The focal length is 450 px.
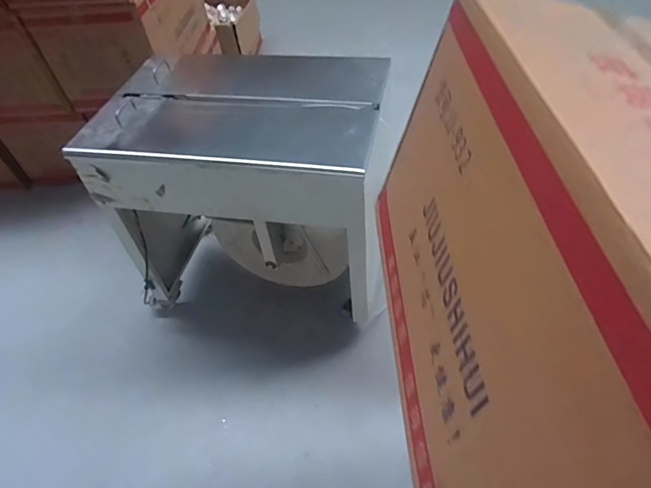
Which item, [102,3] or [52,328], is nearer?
[102,3]

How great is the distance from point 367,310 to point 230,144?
2.124 feet

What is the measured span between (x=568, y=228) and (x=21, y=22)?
2087 mm

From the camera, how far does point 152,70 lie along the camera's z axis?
1.421 m

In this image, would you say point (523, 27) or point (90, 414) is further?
point (90, 414)

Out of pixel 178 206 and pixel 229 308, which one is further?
pixel 229 308

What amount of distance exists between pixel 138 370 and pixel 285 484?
75.4 cm

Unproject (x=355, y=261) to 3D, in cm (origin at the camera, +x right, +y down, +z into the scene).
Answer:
(8.5, 5.1, 128.7)

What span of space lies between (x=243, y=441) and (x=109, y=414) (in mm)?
535

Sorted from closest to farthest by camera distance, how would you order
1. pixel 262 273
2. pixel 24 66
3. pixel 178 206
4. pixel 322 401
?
pixel 178 206 → pixel 322 401 → pixel 262 273 → pixel 24 66

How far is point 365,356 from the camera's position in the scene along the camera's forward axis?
5.074 ft

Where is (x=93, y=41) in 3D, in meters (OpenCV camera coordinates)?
(-0.874, -0.761, 1.765)

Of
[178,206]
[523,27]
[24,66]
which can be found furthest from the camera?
[24,66]

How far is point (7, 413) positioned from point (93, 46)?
138.7 centimetres

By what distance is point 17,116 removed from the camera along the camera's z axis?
2.162 meters

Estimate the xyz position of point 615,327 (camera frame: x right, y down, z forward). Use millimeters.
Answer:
(177, 51, 270)

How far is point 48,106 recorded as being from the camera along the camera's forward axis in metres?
2.143

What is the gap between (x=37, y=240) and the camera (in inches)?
85.14

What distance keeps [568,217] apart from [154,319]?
1.770 m

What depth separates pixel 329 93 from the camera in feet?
4.401

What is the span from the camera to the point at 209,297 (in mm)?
1780

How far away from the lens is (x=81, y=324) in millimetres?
1844

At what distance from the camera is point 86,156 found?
1.207 m
